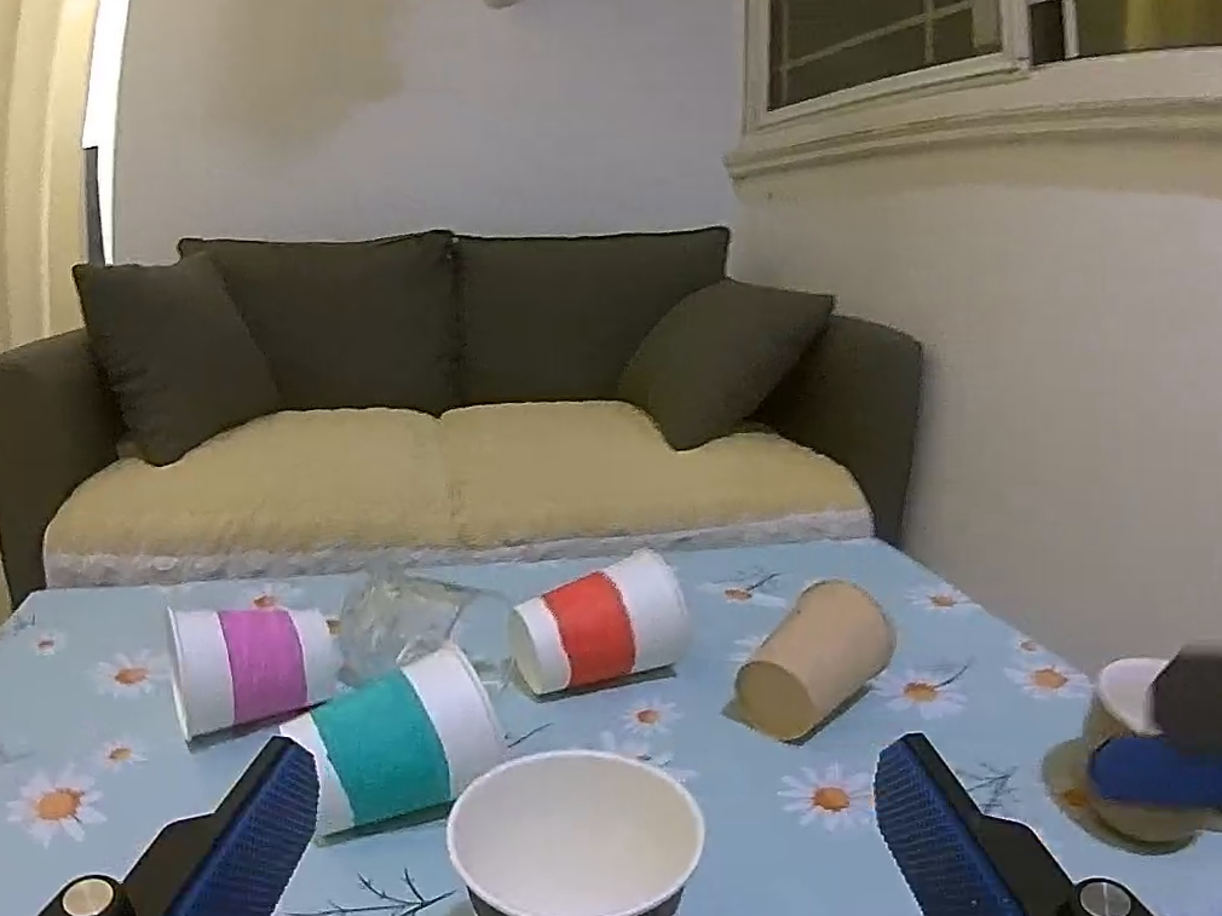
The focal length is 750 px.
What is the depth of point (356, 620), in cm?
39.6
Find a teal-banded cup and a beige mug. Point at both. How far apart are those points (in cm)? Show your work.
Teal-banded cup: pixel (399, 745), depth ≈ 29.7 cm
Beige mug: pixel (829, 647), depth ≈ 38.8 cm
Offset in the image plane ≈ 20.9 cm
Depth offset = 38.8 − 29.7 = 9.1 cm
Total distance = √(offset in the image plane² + depth offset²) = √(20.9² + 9.1²) = 22.8 cm
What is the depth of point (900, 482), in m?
1.033
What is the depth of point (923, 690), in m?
0.436
